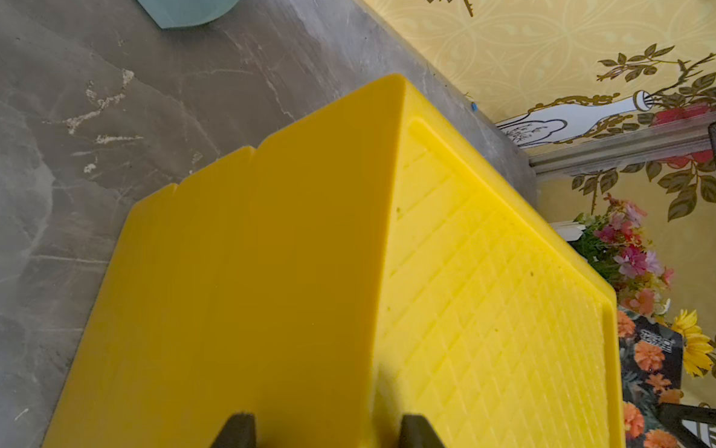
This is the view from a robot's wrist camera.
Prompt: Can you measure the surface at (202, 241) to the surface at (588, 71)? A rough figure will do.
Response: Around 61 cm

Prompt: What distance is the surface at (616, 234) from the camera at? A rough figure will do.
Response: Around 57 cm

Prompt: What is the distance between the camera and the surface at (15, 447)? A rough figure will do.
Response: Around 20 cm

Prompt: Estimate the camera's range to the surface at (679, 270). A rough figure will do.
Response: Around 67 cm

Prompt: Camera distance of the surface at (588, 71)? A rough figure will do.
Response: Around 59 cm

Prompt: If I drew a straight line from the surface at (583, 18) to the surface at (15, 447), how long would it be? A rough figure will do.
Response: Around 64 cm

